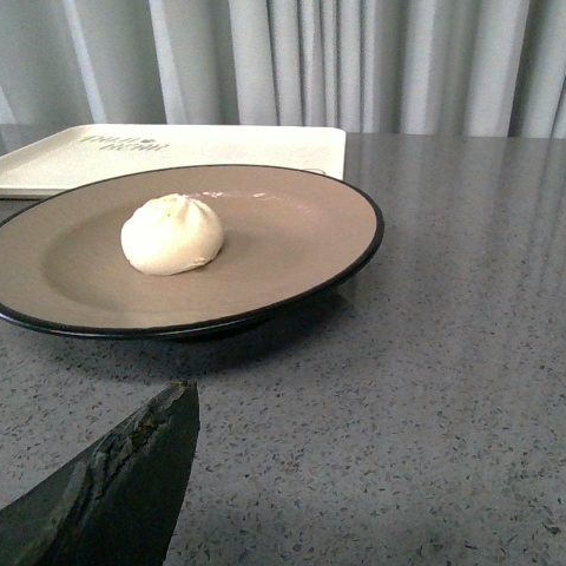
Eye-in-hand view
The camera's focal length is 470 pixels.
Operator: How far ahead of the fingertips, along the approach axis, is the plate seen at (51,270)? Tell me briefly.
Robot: 5.9 in ahead.
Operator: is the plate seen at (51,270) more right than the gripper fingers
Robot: No.
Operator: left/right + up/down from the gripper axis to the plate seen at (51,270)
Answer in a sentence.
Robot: Shift 6.6 in to the left and 2.0 in down.
